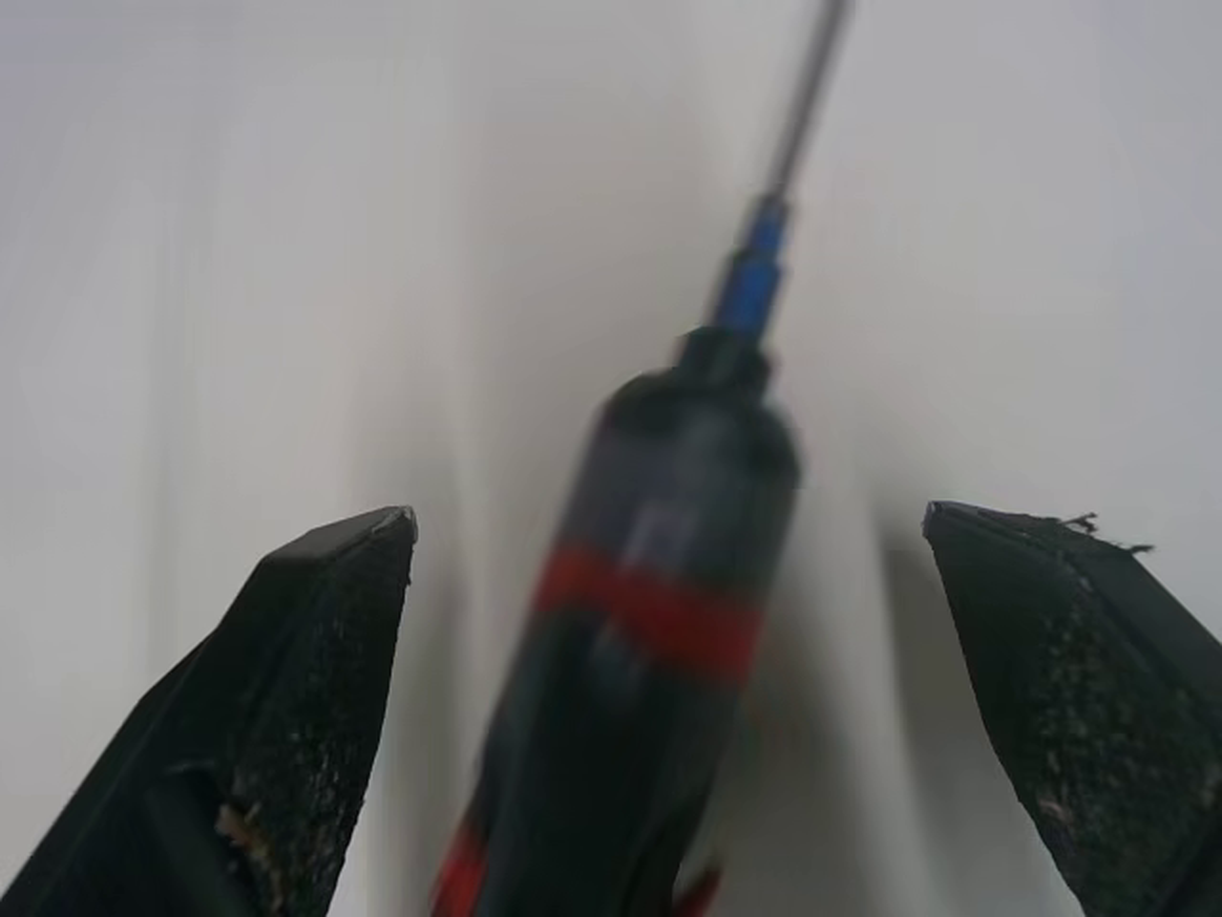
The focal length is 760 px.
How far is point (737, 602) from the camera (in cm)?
9.5
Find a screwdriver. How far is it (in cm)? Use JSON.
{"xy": [613, 717], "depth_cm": 8.8}
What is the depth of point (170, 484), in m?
0.171
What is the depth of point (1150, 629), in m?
0.063
